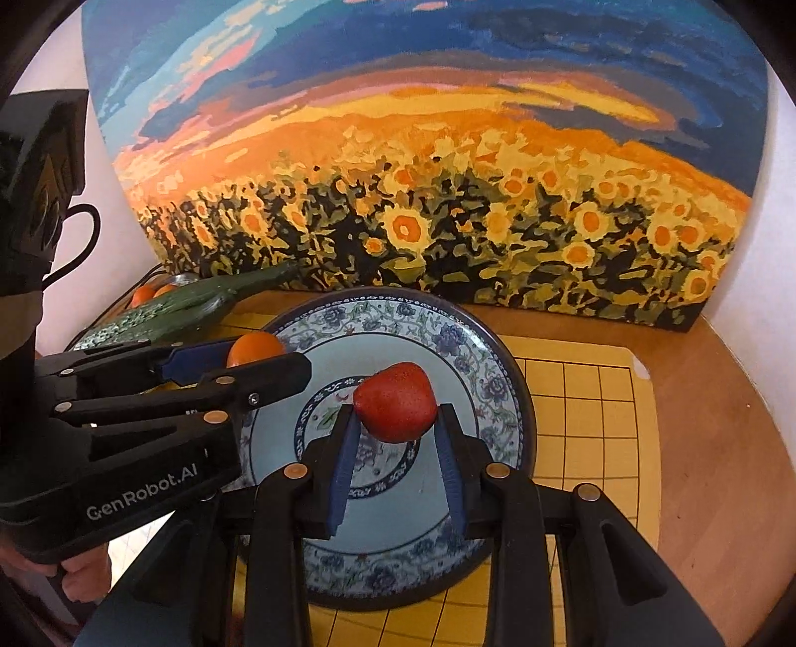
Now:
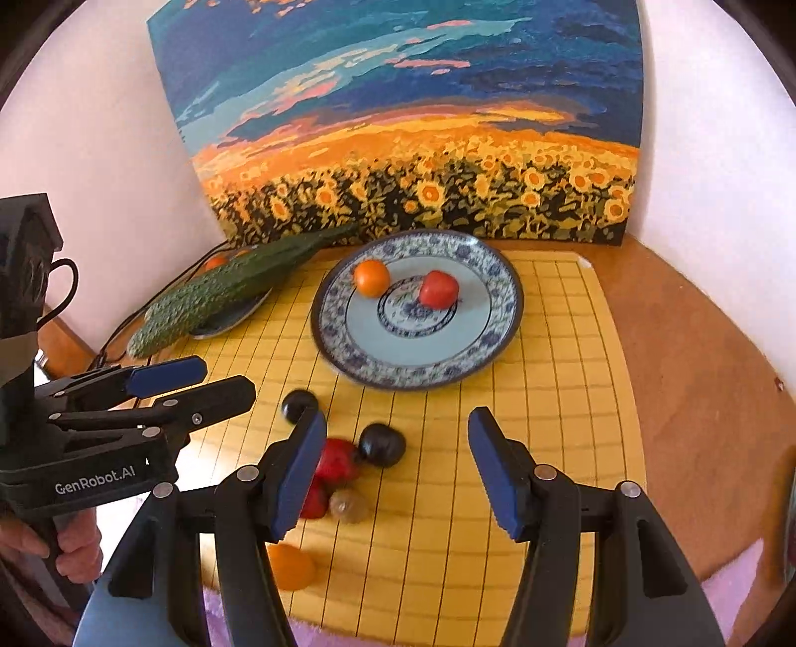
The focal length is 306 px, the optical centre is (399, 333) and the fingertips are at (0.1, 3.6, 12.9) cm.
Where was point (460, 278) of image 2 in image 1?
[438, 388]
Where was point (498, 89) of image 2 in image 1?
[543, 45]
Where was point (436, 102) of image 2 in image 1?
[420, 61]
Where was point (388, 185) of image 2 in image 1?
[337, 210]
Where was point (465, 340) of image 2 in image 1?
[416, 525]
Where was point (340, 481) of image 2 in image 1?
out of view
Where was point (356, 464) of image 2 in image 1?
out of view
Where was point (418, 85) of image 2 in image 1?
[387, 31]
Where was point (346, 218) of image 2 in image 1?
[283, 255]
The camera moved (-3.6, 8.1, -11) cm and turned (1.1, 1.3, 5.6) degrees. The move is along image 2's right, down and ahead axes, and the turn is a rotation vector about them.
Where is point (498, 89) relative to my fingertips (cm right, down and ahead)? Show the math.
In image 1: (543, 45)
Lens distortion: too large to triangulate
Estimated depth ≈ 18.7 cm
Right of the camera ≈ 8.4 cm
Down from the camera ≈ -20.6 cm
From the fingertips = (right, down, depth) - fingertips = (8.4, -20.6, 18.7) - (0.1, 3.6, 12.9) = (8.3, -24.2, 5.8) cm
Between the fingers? no
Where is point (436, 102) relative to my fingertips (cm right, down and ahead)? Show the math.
In image 1: (420, 61)
Lens distortion: too large to triangulate
Estimated depth ≈ 20.8 cm
Right of the camera ≈ 3.2 cm
Down from the camera ≈ -20.0 cm
From the fingertips = (right, down, depth) - fingertips = (3.2, -20.0, 20.8) - (0.1, 3.6, 12.9) = (3.1, -23.6, 7.9) cm
Between the fingers? no
